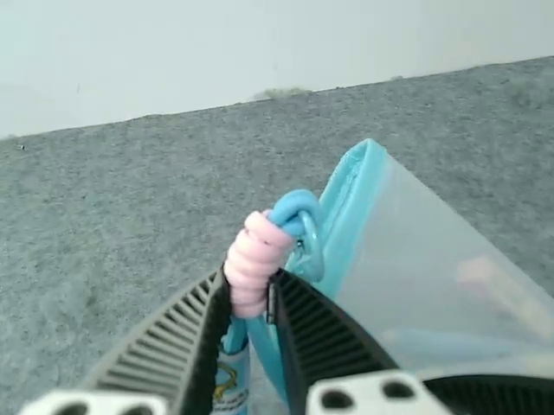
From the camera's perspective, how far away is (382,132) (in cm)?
39.4

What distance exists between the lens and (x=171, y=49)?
1.298ft

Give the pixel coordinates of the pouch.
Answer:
(424, 259)

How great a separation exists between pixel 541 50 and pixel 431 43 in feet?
0.447

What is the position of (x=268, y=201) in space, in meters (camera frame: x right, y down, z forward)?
(-0.007, -0.007, 0.347)

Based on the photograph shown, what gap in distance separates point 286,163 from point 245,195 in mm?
55

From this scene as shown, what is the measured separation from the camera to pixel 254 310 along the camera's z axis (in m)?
0.119

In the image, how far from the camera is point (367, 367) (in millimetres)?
82

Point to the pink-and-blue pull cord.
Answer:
[255,268]

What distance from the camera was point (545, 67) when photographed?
436 millimetres

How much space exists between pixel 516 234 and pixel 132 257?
11.96 inches

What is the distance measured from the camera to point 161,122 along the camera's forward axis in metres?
0.446

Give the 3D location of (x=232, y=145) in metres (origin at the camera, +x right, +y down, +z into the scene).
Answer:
(-0.045, -0.066, 0.404)

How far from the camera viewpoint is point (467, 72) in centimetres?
45.0

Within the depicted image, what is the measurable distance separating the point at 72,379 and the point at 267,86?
0.331 m

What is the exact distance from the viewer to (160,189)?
0.372 metres
